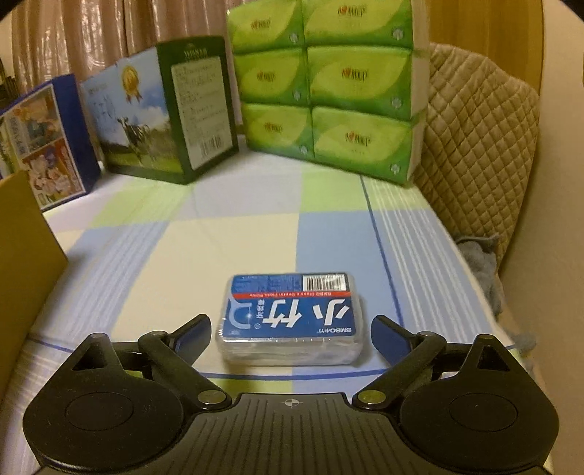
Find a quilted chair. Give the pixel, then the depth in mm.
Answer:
[475, 154], 437 mm

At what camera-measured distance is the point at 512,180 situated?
44.8 cm

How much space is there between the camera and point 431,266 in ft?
0.700

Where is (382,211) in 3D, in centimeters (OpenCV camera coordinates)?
(9.7, -4.4, 27.8)

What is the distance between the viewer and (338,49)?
0.799 feet

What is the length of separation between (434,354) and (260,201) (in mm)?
260

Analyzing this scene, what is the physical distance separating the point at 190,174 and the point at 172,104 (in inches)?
4.12

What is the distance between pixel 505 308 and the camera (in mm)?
508

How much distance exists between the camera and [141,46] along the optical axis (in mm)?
857

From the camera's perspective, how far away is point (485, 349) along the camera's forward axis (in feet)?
0.228

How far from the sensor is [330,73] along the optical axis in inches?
10.59

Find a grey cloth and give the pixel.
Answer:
(485, 256)

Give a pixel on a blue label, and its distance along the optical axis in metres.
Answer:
(290, 322), 0.150 metres

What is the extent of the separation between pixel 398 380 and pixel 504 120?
597 mm

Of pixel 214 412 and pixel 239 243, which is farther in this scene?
pixel 239 243

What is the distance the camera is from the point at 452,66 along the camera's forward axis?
344 mm

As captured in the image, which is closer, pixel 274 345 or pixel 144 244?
pixel 274 345

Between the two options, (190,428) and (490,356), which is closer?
(190,428)

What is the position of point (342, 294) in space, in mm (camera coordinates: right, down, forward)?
(31, 25, 162)

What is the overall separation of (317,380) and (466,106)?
0.526 m
